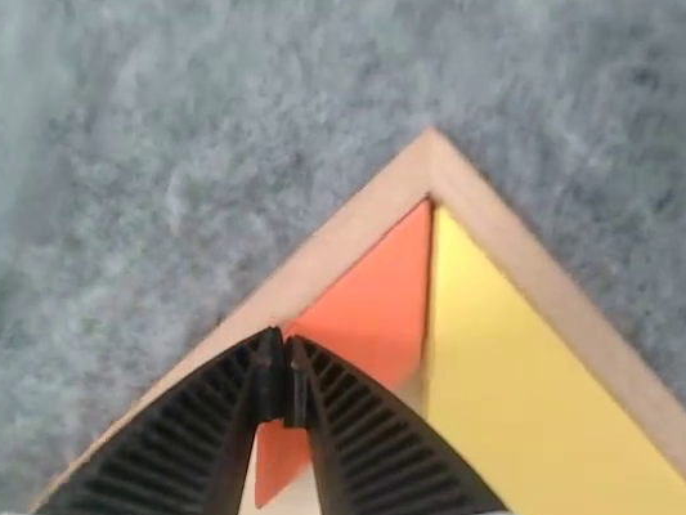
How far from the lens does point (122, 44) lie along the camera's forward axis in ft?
0.38

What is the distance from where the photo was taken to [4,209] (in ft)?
0.39

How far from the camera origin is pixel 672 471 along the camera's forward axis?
5.25 inches

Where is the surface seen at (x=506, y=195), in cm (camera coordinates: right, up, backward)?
(3.6, 1.4, -12.8)

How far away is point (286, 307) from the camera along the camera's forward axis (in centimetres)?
12.3

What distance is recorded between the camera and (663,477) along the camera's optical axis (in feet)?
0.44

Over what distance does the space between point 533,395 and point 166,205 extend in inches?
3.51

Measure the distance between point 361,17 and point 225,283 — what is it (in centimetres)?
6.2

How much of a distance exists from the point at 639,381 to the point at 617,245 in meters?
0.03

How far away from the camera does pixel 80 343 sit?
0.400 feet

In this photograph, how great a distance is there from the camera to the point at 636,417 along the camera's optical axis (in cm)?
13.2

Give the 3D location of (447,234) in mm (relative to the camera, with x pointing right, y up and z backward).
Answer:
(22, 5, -123)

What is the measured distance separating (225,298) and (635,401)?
0.09 metres

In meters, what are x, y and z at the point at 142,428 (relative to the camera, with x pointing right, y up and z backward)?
(-0.032, -0.027, -0.092)

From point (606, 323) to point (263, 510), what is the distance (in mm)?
87

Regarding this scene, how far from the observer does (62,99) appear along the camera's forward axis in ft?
0.38

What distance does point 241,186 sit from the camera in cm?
12.1

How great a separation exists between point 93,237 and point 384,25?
7.5cm
